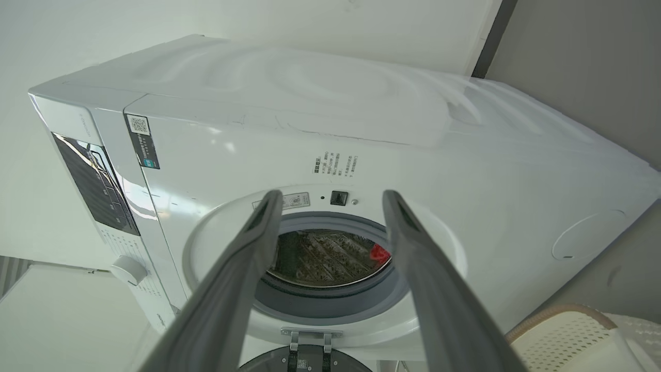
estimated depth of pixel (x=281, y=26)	27.6 inches.
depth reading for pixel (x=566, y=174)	12.0 inches.
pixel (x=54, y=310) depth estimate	42.0 inches.
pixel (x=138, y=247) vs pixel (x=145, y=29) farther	Pixel (x=145, y=29).
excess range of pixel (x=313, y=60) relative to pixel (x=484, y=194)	10.8 inches.
